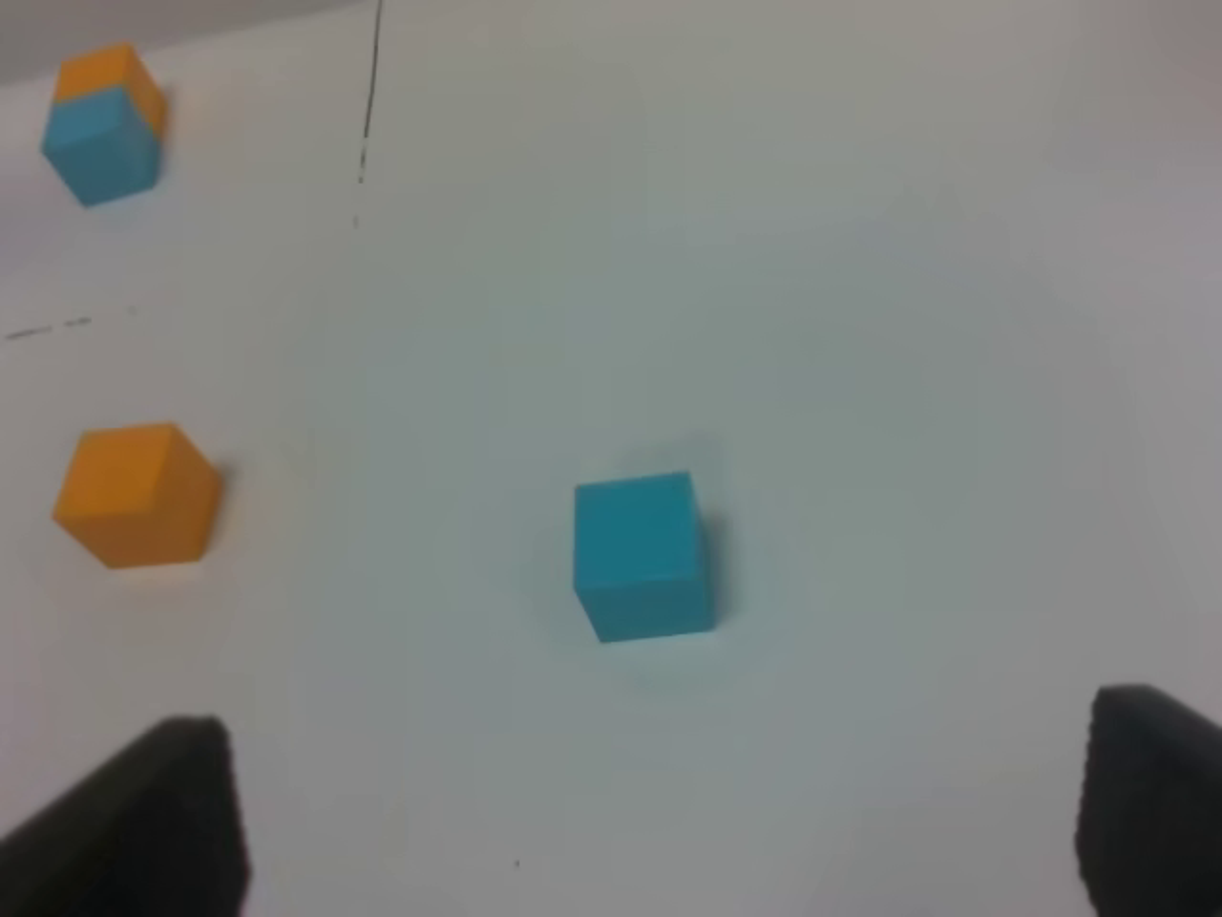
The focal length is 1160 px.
### Tell me the width of the cyan cube at <644, 554> in the real world. (in millimeters)
Roughly 41 millimetres.

### Which is closer to where the photo was taken from, the orange cube at <134, 497> or the cyan cube at <644, 554>?
The cyan cube.

